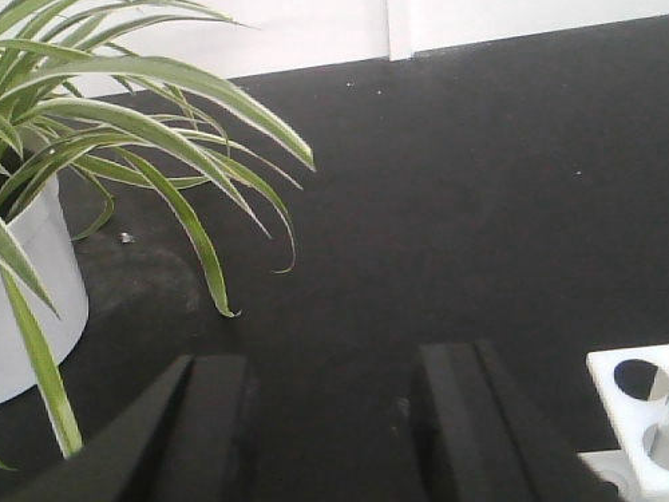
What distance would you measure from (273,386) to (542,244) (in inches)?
9.08

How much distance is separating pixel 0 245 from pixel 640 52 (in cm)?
66.7

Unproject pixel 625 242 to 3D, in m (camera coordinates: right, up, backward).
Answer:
(0.217, 0.006, -0.497)

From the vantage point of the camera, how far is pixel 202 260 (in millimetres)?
516

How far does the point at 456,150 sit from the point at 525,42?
23.5 centimetres

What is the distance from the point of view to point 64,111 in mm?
342

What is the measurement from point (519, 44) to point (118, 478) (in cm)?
76.7

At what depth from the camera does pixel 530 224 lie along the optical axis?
0.525 meters

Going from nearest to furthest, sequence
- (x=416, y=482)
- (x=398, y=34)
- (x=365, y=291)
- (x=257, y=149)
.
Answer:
1. (x=416, y=482)
2. (x=365, y=291)
3. (x=257, y=149)
4. (x=398, y=34)

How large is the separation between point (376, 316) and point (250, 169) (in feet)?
0.755

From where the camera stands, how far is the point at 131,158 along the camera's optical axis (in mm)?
470

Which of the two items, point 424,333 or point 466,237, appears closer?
point 424,333

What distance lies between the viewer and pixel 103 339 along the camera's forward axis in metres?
0.481

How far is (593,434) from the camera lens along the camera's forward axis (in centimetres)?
38.1

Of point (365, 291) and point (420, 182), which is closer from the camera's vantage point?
point (365, 291)

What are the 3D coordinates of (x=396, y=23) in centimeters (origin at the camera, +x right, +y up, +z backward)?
(7.2, 26.2, -75.2)

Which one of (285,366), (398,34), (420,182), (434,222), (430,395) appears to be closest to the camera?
(430,395)

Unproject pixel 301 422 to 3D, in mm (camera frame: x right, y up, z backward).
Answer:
(-20, -105, -411)

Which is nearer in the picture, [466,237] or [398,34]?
[466,237]

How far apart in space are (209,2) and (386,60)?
0.211 meters

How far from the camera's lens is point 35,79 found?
32.4 centimetres

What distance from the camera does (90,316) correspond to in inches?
19.70

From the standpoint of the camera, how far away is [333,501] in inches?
14.60
